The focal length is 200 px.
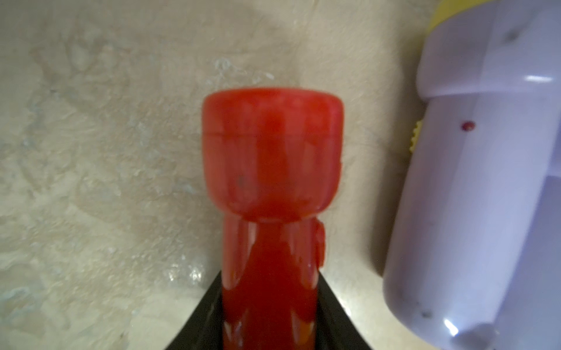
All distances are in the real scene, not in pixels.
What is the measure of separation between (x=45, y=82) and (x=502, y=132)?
173 millimetres

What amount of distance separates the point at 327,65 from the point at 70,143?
4.56 inches

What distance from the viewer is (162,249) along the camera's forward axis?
0.092 metres

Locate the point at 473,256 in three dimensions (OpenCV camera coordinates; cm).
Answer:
(7.0, 2.8, 6.9)

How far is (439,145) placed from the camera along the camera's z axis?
0.074 meters

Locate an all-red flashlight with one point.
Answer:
(273, 152)

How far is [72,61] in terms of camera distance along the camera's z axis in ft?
0.265

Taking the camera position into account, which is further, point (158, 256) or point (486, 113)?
point (158, 256)

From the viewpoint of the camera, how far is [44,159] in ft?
0.277

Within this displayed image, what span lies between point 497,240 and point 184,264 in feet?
0.403

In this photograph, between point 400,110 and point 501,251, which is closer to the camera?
point 501,251

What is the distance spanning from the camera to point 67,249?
9.0 cm

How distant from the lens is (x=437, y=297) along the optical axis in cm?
7.2

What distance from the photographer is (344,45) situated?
86mm

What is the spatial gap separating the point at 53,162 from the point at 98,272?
0.050 metres

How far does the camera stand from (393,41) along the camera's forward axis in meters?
0.086

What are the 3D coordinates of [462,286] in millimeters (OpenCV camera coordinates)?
(67, 39, 70)
